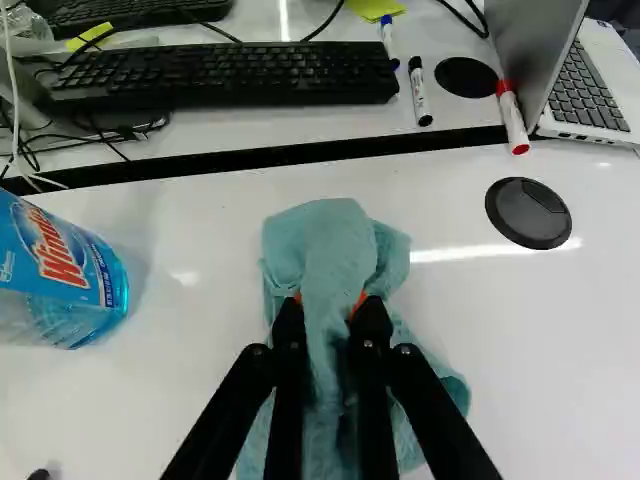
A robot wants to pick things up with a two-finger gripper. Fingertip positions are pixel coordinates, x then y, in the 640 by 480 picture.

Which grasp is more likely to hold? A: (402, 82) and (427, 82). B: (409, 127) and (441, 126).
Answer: A

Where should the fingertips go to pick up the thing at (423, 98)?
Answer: [[403, 92], [429, 92]]

